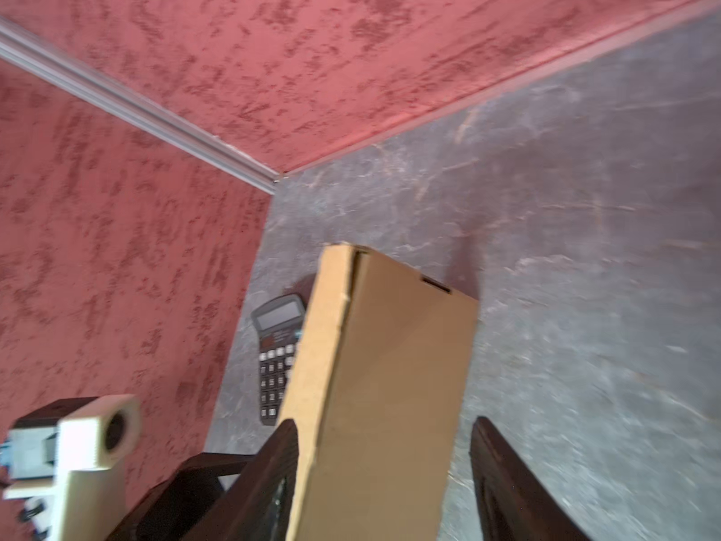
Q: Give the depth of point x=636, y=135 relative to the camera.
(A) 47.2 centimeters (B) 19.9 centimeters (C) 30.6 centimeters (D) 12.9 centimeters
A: B
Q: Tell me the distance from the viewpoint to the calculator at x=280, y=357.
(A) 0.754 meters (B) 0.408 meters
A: B
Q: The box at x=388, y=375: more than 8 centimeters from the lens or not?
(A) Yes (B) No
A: A
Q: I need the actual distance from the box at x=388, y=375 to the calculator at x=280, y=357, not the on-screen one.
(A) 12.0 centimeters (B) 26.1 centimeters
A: B
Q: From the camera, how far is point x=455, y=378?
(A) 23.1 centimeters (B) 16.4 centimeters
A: A
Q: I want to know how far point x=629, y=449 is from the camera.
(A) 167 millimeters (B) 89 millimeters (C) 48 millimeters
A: A
